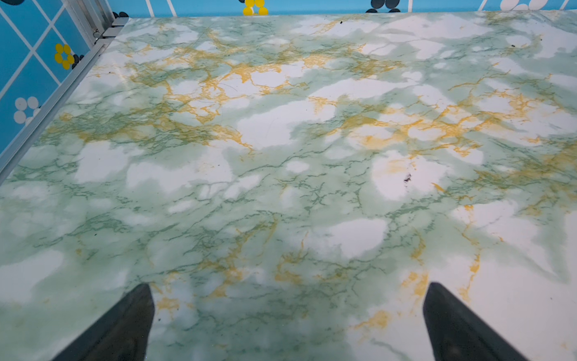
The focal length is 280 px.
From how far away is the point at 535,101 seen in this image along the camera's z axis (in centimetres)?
25.6

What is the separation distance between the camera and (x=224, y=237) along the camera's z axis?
7.70 inches

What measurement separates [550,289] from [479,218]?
0.157 ft

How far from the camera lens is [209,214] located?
20.4 cm

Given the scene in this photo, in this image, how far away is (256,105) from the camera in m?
0.263

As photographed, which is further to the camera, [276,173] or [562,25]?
[562,25]

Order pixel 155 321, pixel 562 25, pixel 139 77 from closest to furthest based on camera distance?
pixel 155 321
pixel 139 77
pixel 562 25

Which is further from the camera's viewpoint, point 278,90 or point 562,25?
point 562,25

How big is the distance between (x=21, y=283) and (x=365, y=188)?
0.234m

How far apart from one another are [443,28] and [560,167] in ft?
0.662

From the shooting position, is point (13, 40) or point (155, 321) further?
point (13, 40)

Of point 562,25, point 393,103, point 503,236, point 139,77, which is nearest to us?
point 503,236

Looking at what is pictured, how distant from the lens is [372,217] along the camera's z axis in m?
0.201

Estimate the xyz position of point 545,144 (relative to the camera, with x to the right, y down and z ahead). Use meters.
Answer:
(0.213, -0.028, 0.230)

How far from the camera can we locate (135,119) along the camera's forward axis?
0.840ft

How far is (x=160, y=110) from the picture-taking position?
10.34 inches

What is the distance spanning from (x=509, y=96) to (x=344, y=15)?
0.690 feet

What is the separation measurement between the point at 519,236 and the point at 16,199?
361mm

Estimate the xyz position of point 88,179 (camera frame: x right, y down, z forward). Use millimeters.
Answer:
(-160, -2, 222)

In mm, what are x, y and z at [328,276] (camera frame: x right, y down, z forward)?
(25, 54, 181)

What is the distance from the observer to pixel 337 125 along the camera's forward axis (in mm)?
247

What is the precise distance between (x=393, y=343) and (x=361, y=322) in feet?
0.059

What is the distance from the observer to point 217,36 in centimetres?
33.2
